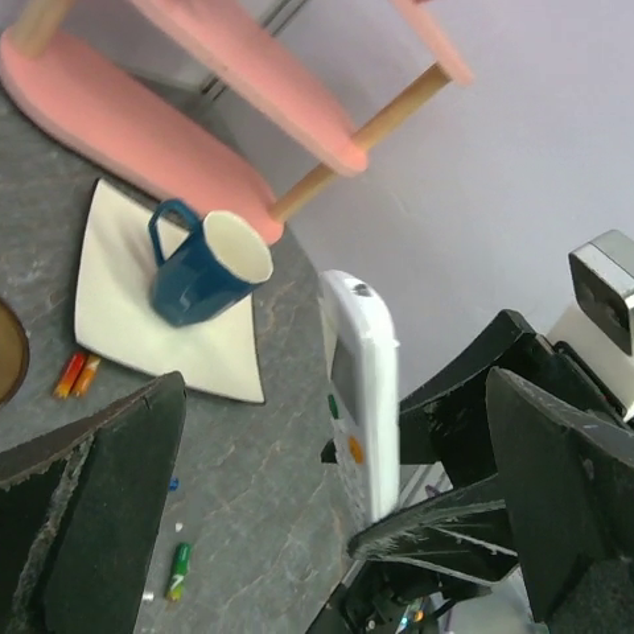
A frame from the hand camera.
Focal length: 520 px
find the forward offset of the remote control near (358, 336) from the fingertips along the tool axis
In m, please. around 0.026 meters
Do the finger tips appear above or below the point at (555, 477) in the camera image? above
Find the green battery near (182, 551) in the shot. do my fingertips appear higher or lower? higher
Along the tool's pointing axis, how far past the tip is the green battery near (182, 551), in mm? around 45 millimeters
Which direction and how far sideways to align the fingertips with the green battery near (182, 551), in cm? 12.7 centimeters to the left
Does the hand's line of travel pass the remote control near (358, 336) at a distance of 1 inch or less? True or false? true
